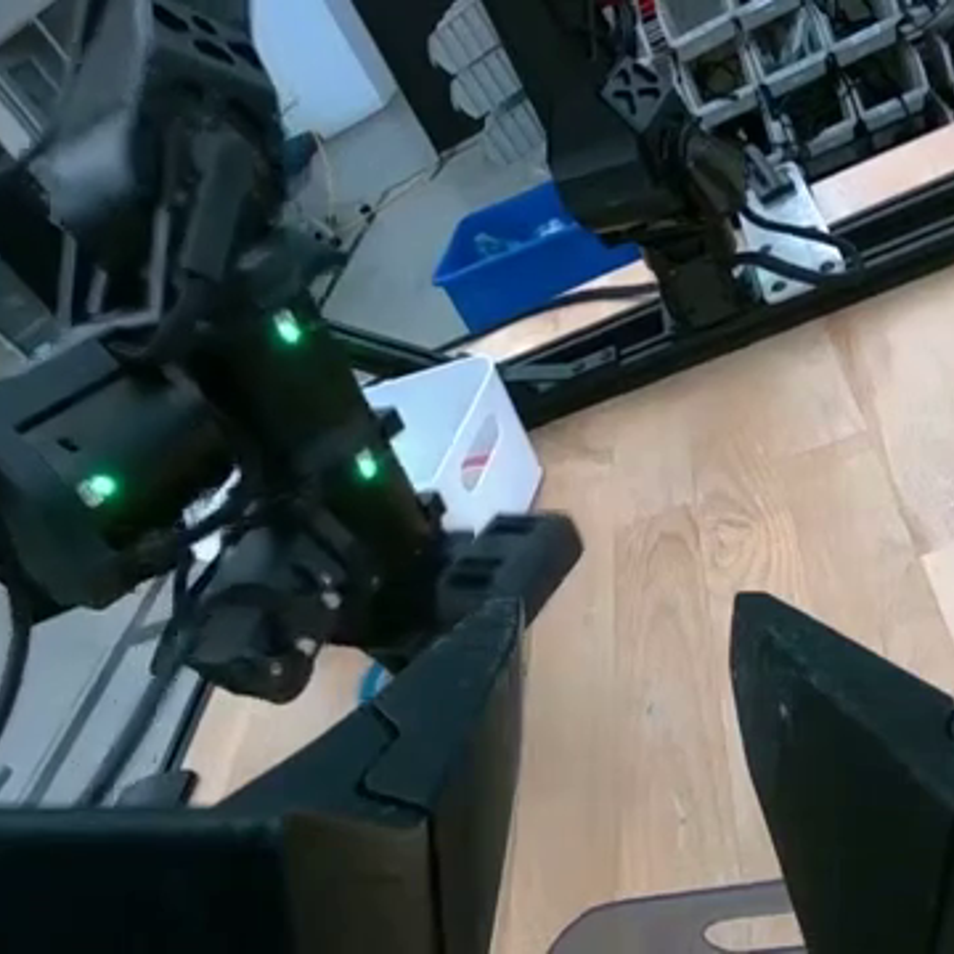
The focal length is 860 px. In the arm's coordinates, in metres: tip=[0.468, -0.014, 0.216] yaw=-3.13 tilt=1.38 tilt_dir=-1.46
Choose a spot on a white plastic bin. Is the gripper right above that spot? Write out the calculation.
White plastic bin: at (465, 446)
Where the gripper would land: below the picture
Error right in the picture ~ -0.121 m
Error up in the picture ~ 0.320 m
Picture right, in the arm's axes = (cos(yaw), sin(yaw)) = (cos(-3.13), sin(-3.13)) = (-1.000, -0.012)
Picture up, in the arm's axes = (-sin(yaw), cos(yaw)) = (0.012, -1.000)
Move = error right * picture right + error up * picture up = -0.121 * (-1.000, -0.012) + 0.320 * (0.012, -1.000) = (0.125, -0.319) m
New position = tip + move = (0.468, -0.014) + (0.125, -0.319) = (0.593, -0.333) m
Length of the move = sqrt(0.125**2 + (-0.319)**2) = 0.343 m
Lined up (within 0.02 m)? 0.343 >= 0.02, so no
